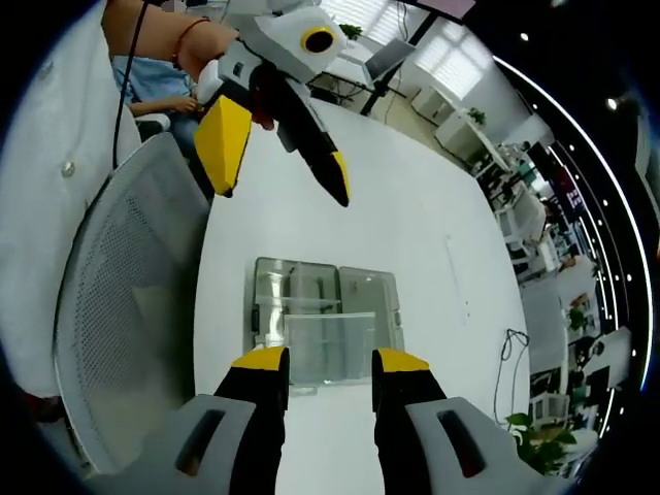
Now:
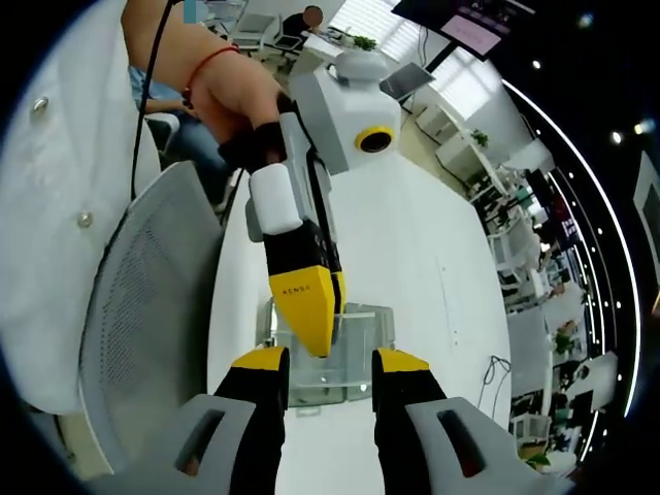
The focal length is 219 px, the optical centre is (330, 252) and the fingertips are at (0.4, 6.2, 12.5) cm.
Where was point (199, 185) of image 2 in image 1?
[181, 158]
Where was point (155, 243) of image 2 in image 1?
[136, 212]
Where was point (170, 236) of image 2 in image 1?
[151, 208]
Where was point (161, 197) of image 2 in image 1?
[142, 164]
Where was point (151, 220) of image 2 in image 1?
[131, 186]
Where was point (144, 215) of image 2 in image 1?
[125, 180]
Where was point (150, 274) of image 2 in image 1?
[131, 244]
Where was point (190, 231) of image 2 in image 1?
[172, 203]
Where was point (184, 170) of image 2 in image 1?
[164, 141]
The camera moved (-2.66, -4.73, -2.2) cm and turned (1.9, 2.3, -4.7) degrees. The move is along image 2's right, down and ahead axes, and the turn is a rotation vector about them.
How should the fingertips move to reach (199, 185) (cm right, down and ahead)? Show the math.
Same point in image 1: (181, 158)
Lens distortion: too large to triangulate
Depth by eye ≈ 23.7 cm
Right of the camera ≈ -17.0 cm
Down from the camera ≈ -8.8 cm
From the fingertips = (right, down, depth) - fingertips = (-17.0, -8.8, 23.7) - (0.4, 6.2, 12.5) = (-17.4, -15.0, 11.2) cm
Between the fingers? no
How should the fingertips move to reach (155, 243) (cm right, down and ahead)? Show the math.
Same point in image 1: (136, 212)
Lens distortion: too large to triangulate
Depth by eye ≈ 18.5 cm
Right of the camera ≈ -19.4 cm
Down from the camera ≈ -1.0 cm
From the fingertips = (right, down, depth) - fingertips = (-19.4, -1.0, 18.5) - (0.4, 6.2, 12.5) = (-19.8, -7.2, 6.0) cm
Between the fingers? no
